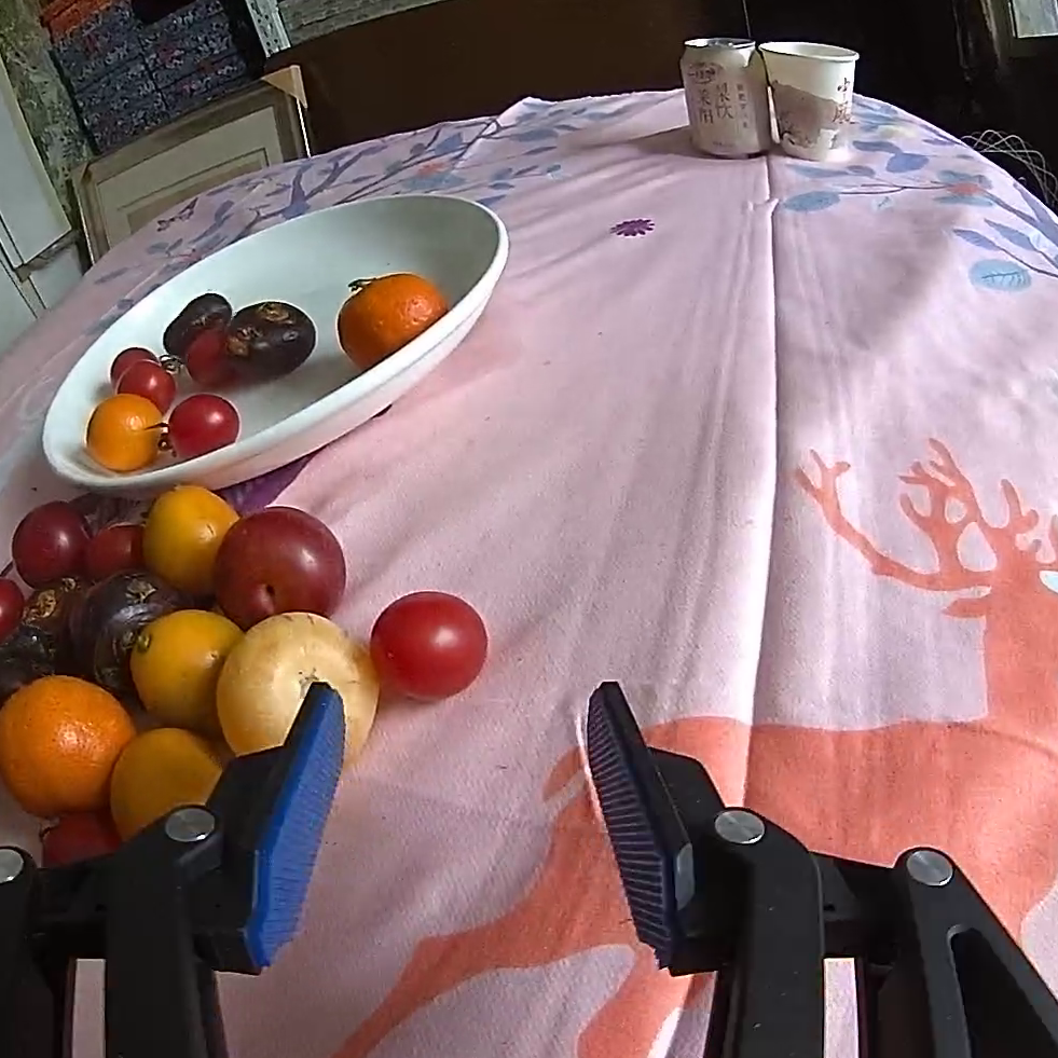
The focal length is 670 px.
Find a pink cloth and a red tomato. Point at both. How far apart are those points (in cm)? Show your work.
Pink cloth: at (616, 452), depth ≈ 22.5 cm
Red tomato: at (430, 636), depth ≈ 16.3 cm
Difference across the image ≈ 8.1 cm
Depth difference = 22.5 - 16.3 = 6.2 cm
Straight-line distance = sqrt(difference across the image^2 + depth difference^2) = sqrt(8.1^2 + 6.2^2) = 10.2 cm
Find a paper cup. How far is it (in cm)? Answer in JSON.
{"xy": [808, 77], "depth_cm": 33.3}
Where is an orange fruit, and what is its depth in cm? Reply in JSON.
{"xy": [59, 739], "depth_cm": 14.8}
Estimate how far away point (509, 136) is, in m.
0.536
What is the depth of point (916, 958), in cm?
5.0
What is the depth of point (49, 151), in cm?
121.1
